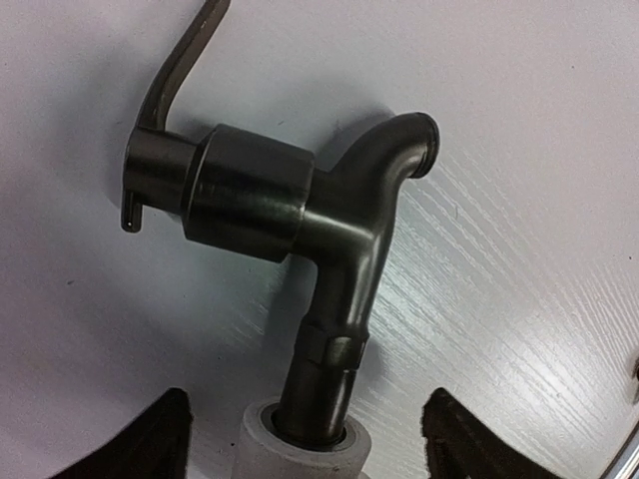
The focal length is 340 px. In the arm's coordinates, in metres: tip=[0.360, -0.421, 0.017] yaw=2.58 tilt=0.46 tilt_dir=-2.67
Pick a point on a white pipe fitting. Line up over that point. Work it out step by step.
White pipe fitting: pixel (300, 463)
Spot straight below the gripper: (311, 405)
Offset right in the picture ≈ -0.009 m
Offset up in the picture ≈ -0.002 m
Picture right, in the arm's axes = (cos(yaw), sin(yaw)) = (cos(2.58), sin(2.58)) = (-0.846, 0.533)
Picture up, in the arm's axes = (-sin(yaw), cos(yaw)) = (-0.533, -0.846)
Move = offset right * picture right + offset up * picture up = -0.009 * (-0.846, 0.533) + (-0.002) * (-0.533, -0.846) = (0.009, -0.003) m
Target = tip + move = (0.360, -0.421) + (0.009, -0.003) = (0.369, -0.424) m
Length of the move = sqrt(0.009^2 + (-0.003)^2) = 0.009 m
Lined up already (within 0.02 m)? 0.009 < 0.02, so yes
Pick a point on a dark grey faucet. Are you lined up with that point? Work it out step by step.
Dark grey faucet: pixel (329, 220)
Spot straight below the gripper: (311, 405)
Offset right in the picture ≈ 0.000 m
Offset up in the picture ≈ 0.056 m
Picture right, in the arm's axes = (cos(yaw), sin(yaw)) = (cos(2.58), sin(2.58)) = (-0.846, 0.533)
Picture up, in the arm's axes = (-sin(yaw), cos(yaw)) = (-0.533, -0.846)
Move = offset right * picture right + offset up * picture up = 0.000 * (-0.846, 0.533) + 0.056 * (-0.533, -0.846) = (-0.030, -0.047) m
Target = tip + move = (0.360, -0.421) + (-0.030, -0.047) = (0.330, -0.468) m
Length of the move = sqrt((-0.030)^2 + (-0.047)^2) = 0.056 m
Lined up (within 0.02 m)? 0.056 >= 0.02, so no
